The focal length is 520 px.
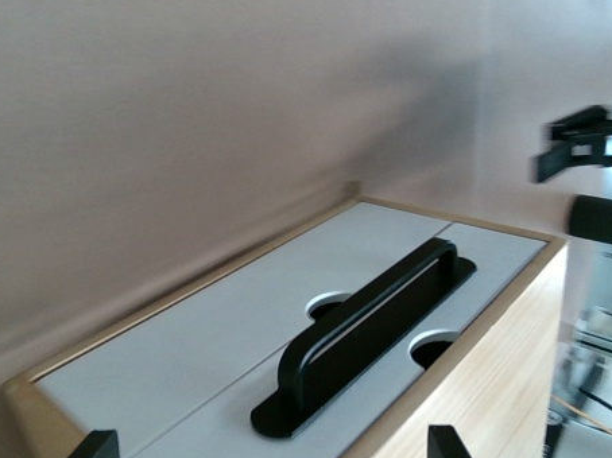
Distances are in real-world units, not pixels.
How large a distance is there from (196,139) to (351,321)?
0.185m

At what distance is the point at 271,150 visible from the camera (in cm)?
43.9

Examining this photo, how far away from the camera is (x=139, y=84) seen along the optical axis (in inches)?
13.28

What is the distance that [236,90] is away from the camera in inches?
15.64

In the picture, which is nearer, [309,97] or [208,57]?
[208,57]

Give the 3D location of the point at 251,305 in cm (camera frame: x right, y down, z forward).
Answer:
(-3.8, 5.3, 36.5)

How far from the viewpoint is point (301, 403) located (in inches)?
10.15

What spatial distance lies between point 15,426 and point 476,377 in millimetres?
284

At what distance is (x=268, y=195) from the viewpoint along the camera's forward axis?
1.468ft

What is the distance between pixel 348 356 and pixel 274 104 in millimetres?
228

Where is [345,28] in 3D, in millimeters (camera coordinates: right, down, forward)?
(36, -181, 476)

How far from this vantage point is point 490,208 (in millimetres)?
822

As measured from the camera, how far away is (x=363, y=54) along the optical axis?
0.502m

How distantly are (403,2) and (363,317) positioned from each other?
36.4 centimetres

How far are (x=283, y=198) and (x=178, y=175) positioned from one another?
11.5 centimetres

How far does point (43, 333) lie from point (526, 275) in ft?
1.045

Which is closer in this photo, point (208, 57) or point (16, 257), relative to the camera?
point (16, 257)

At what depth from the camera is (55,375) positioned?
315 millimetres

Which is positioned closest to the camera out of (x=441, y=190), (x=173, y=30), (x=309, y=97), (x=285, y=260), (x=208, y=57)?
(x=173, y=30)

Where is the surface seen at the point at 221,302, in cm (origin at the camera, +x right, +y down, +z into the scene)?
(-6.0, 5.3, 37.4)

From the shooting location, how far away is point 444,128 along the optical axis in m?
0.654

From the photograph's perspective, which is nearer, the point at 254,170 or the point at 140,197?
the point at 140,197

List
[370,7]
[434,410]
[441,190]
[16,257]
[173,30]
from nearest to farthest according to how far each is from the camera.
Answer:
[434,410] < [16,257] < [173,30] < [370,7] < [441,190]
